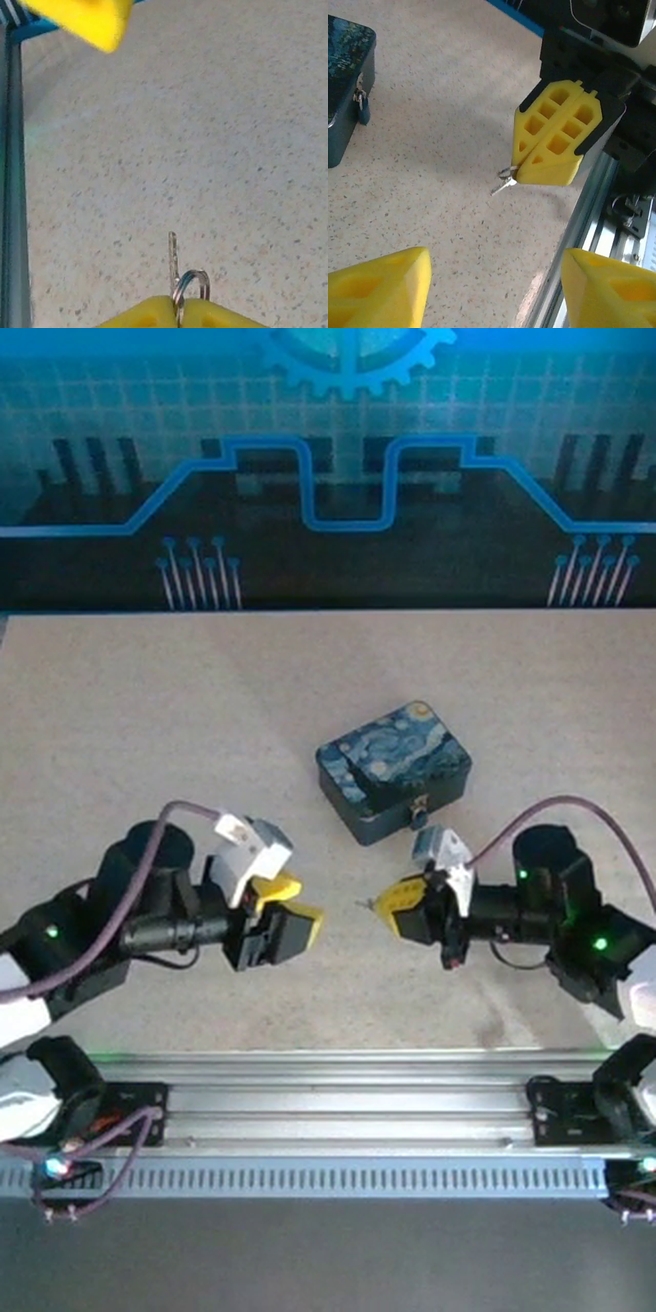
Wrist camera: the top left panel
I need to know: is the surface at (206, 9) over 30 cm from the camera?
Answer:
yes
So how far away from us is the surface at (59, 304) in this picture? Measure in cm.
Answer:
30.7
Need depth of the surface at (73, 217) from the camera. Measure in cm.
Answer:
36.2
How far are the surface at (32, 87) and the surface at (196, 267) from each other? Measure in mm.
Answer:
331
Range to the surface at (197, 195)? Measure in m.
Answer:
0.349
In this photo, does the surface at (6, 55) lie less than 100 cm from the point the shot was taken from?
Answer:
yes
